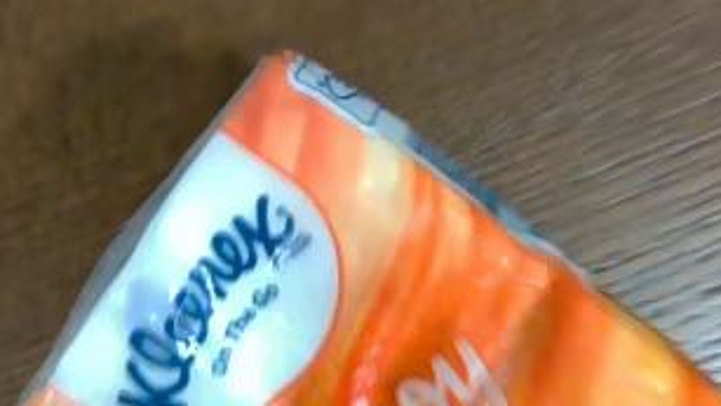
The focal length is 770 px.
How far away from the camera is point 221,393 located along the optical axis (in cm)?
9.0

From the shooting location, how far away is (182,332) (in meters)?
0.09

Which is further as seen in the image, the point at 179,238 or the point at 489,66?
the point at 489,66

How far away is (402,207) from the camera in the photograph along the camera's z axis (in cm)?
9.7

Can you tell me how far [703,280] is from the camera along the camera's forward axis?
124 mm

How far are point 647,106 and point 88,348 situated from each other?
89mm

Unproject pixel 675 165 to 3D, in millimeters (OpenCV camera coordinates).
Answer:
(48, -6, 123)

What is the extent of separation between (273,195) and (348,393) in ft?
0.09

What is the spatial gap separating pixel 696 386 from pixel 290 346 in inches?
2.17

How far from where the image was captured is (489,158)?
0.12 metres

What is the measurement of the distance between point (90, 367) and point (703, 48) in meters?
0.10

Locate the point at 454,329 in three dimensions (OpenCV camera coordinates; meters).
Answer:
(0.012, 0.016, 0.098)

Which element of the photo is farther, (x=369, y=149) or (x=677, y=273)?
(x=677, y=273)

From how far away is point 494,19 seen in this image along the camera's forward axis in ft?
0.39

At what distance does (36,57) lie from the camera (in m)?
0.11

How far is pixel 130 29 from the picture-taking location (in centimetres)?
10.9

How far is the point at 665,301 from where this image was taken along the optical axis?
12.3 centimetres

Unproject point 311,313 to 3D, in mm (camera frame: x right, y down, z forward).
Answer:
(-6, 14, 93)

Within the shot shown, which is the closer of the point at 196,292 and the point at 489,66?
the point at 196,292

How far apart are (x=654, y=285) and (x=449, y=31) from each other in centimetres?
5.0

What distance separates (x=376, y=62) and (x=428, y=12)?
0.035 feet
